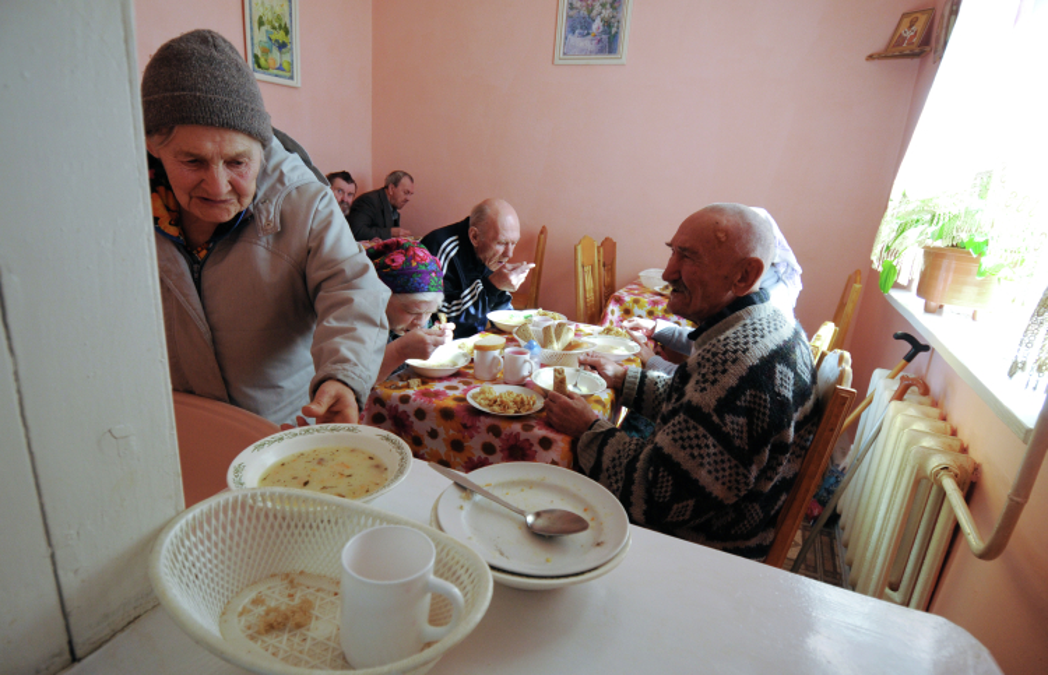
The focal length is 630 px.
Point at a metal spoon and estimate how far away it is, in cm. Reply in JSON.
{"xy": [531, 519], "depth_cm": 71.4}
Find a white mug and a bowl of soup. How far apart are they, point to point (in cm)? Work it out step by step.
White mug: at (390, 596), depth ≈ 46.8 cm
Bowl of soup: at (324, 461), depth ≈ 77.0 cm
Gap in the image plane ≈ 15.1 cm
Depth gap = 77.0 − 46.8 = 30.2 cm
Total distance = √(gap in the image plane² + depth gap²) = √(15.1² + 30.2²) = 33.8 cm
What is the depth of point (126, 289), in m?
0.50
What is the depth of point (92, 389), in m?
0.49
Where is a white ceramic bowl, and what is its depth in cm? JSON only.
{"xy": [315, 439], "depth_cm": 80.1}
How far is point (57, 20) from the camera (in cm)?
44.0
